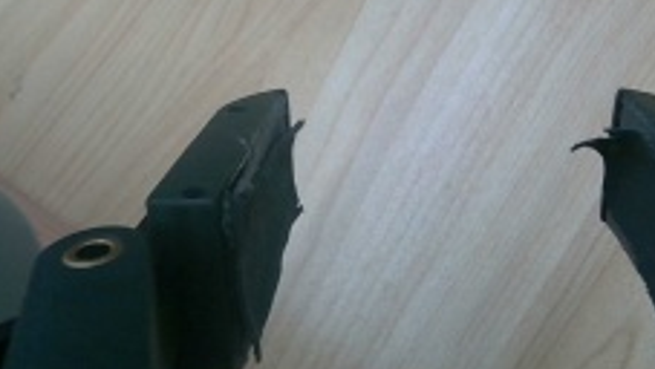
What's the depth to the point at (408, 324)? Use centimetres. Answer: 16.4 centimetres.
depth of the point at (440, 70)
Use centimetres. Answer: 18.8 centimetres.
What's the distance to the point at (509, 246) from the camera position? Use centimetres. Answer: 16.0 centimetres.
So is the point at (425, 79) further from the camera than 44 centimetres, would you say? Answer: No.
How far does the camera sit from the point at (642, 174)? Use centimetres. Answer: 9.1 centimetres.
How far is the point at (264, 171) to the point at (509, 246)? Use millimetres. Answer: 90 millimetres.
